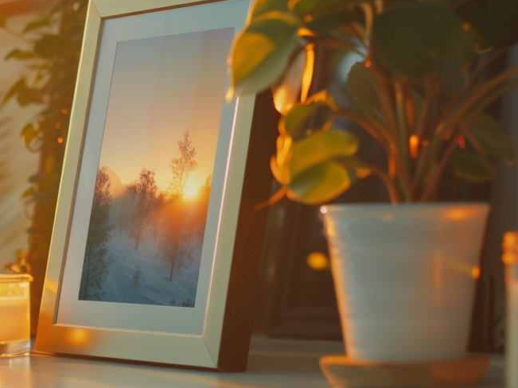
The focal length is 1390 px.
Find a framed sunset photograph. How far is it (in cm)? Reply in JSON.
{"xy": [161, 182], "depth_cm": 107.2}
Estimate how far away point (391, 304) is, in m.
0.847
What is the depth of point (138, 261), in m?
1.066
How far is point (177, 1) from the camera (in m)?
1.103
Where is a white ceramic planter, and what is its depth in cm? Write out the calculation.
Position in the image: (406, 277)
Endpoints: (403, 362), (407, 204)
Apparent size = sqrt((407 - 403)**2 + (362 - 204)**2) = 158 px
Real size ~ 9.6 cm
Distance = focal length * real size / apparent size = 1390 * 9.6 / 158 = 84.5 cm
